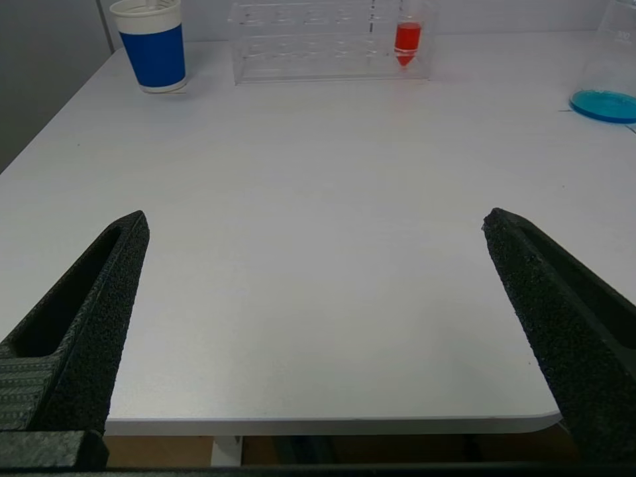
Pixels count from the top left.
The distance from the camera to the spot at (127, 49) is 18.8 in.
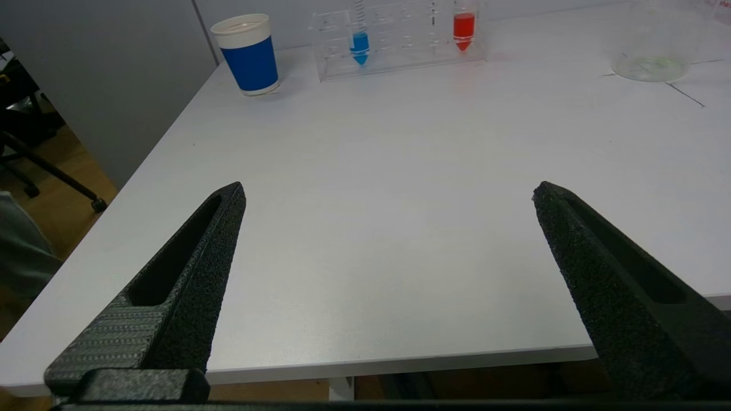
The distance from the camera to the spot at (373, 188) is 13.1 in.
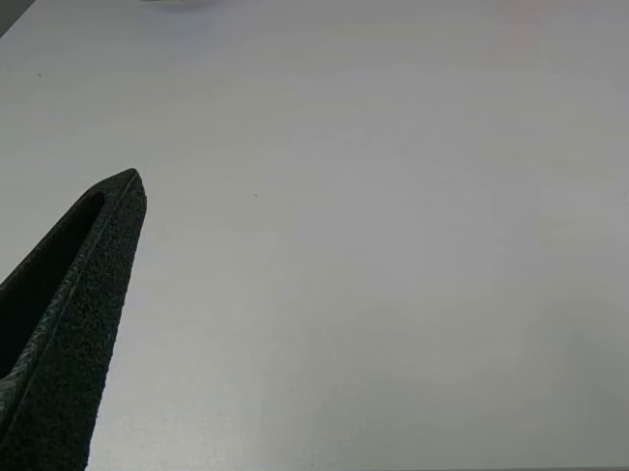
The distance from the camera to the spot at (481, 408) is 8.9 in.
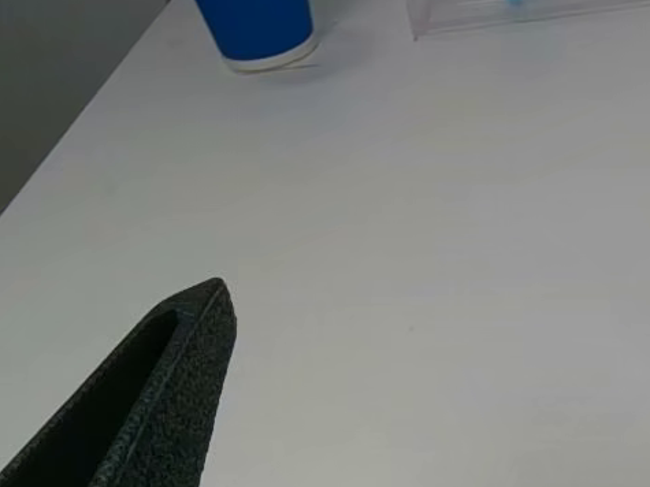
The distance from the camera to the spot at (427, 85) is 19.1 in.
